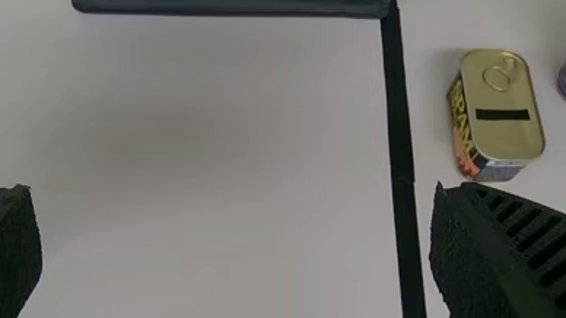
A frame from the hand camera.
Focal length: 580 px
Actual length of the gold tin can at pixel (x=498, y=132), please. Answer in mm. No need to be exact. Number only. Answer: 108
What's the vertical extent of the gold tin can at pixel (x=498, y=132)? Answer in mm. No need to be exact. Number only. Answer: 47
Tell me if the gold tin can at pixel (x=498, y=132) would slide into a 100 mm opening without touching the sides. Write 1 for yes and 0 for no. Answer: 1
